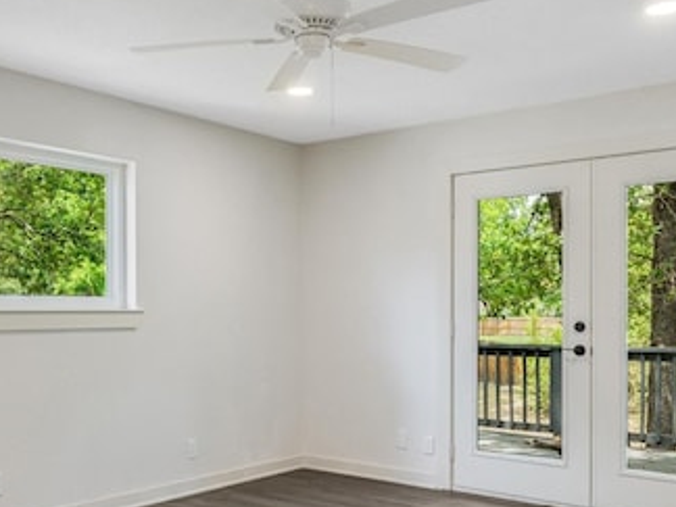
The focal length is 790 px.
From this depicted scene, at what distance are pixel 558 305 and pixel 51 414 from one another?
309 cm

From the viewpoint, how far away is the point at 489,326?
17.3 feet

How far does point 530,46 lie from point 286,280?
2.68m

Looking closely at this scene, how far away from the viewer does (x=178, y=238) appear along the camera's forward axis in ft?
16.6

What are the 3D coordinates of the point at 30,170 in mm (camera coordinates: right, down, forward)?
(-1736, -475, 4288)

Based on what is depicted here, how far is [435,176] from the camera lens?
18.2 ft

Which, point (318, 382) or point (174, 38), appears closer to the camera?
point (174, 38)

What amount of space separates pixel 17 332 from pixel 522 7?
2.88m

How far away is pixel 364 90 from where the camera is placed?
463 centimetres

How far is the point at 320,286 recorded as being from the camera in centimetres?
605

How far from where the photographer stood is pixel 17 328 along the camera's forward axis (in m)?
3.98

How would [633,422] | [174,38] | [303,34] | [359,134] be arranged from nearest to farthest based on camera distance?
[303,34] < [174,38] < [633,422] < [359,134]

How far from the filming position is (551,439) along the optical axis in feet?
16.4

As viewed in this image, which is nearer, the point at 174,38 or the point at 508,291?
the point at 174,38

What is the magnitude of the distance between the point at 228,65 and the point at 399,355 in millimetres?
2486

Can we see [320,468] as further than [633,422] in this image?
Yes

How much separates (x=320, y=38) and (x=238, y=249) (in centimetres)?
283

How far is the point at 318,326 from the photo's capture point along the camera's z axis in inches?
238

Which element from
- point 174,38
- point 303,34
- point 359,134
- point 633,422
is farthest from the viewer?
point 359,134

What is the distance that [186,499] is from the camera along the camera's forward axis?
190 inches

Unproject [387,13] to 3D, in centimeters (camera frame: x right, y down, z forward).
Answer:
(15, -78, 270)

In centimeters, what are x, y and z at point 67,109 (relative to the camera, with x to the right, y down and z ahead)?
(-153, -82, 435)

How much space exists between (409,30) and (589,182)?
71.0 inches
